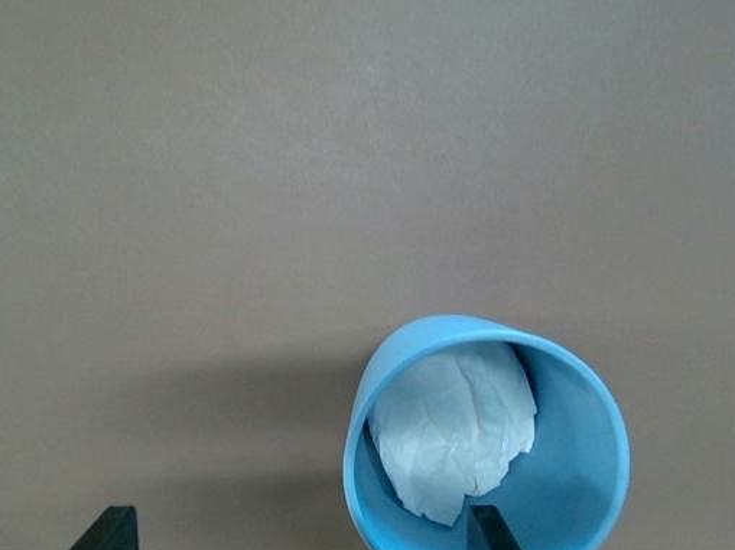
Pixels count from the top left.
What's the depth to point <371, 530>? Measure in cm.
~16.3 centimeters.
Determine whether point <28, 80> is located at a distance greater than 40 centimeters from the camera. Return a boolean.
False
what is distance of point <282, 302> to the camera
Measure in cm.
~25.1 centimeters.
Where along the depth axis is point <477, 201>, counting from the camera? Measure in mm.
~251 millimeters.
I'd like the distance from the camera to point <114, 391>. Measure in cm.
~25.2 centimeters.
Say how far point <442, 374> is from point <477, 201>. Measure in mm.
~86 millimeters.
